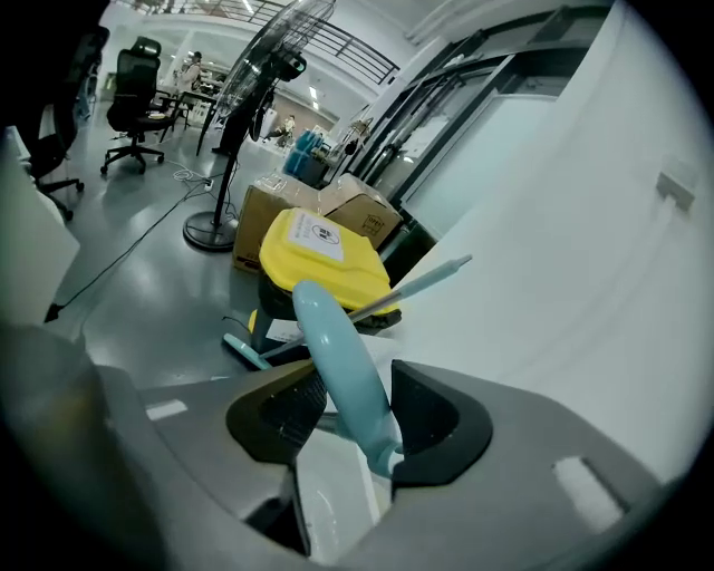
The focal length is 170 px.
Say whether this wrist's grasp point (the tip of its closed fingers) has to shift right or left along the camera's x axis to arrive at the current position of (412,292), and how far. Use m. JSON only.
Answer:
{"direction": "right", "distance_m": 0.097}

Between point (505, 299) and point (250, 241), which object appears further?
point (250, 241)

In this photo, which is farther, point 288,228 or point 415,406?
point 288,228

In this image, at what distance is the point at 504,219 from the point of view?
285mm

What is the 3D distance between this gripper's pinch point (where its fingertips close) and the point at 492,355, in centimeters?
30.9

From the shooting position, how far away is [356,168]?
93.37 inches

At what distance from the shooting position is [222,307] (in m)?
0.67

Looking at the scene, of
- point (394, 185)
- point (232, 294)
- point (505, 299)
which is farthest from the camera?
point (394, 185)

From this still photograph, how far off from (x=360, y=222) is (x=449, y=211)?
1.733 ft

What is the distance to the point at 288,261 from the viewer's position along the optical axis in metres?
0.33

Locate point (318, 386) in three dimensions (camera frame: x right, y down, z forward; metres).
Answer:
(-0.022, 0.060, 0.087)

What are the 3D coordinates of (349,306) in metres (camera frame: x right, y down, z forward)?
(-0.015, 0.057, 0.382)

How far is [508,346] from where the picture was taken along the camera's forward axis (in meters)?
0.23

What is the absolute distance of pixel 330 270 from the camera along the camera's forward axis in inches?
15.27

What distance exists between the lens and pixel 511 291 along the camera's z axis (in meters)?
0.25

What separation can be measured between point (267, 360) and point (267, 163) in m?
3.39

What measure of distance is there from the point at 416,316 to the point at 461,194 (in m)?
0.83

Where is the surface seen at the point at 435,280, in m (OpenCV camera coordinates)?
(0.121, -0.001, 0.244)

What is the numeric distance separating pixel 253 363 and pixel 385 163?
211.0 cm

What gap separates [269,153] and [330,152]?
64.70 inches

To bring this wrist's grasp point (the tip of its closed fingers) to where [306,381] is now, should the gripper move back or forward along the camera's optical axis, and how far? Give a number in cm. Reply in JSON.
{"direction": "back", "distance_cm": 3.1}

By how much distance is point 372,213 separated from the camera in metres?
0.79

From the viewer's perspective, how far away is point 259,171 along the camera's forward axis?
6.812ft

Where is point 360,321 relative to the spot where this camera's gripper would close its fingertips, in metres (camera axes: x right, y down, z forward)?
(0.018, 0.041, 0.281)

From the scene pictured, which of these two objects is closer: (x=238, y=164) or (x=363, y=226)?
(x=363, y=226)

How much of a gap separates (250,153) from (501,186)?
3.86m

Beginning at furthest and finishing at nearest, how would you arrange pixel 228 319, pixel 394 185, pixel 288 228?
pixel 394 185, pixel 228 319, pixel 288 228
